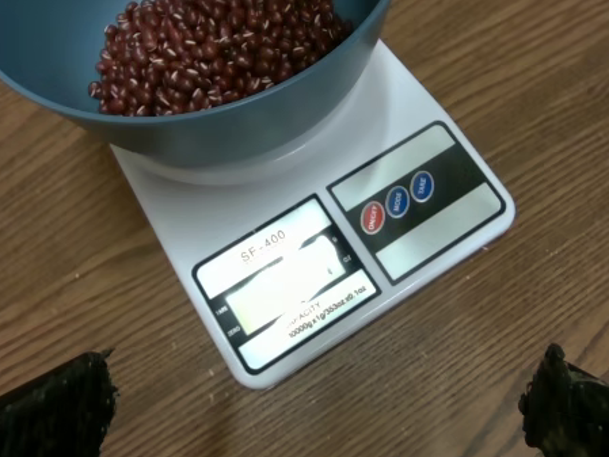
1. What's the 3D distance the surface at [246, 365] to the surface at [456, 328]?
a. 7.1 in b. 3.8 in
b. 3.8 in
2. Relative to the camera, is the surface at [246, 365] farther off than the surface at [168, 273]?
a. No b. Yes
a. No
3. Would you say the surface at [45, 152] or the surface at [427, 438] is farther from the camera?
a. the surface at [45, 152] b. the surface at [427, 438]
a. the surface at [45, 152]
4. Which has more distance from the camera: the surface at [303, 422] or the surface at [450, 68]?
a. the surface at [450, 68] b. the surface at [303, 422]
a. the surface at [450, 68]
5. depth of the surface at [456, 328]
a. 7.9 in b. 15.8 in
a. 7.9 in
6. How distant is the surface at [45, 152] from the surface at [427, 438]?
a. 10.0 in b. 6.6 in c. 4.4 in
a. 10.0 in
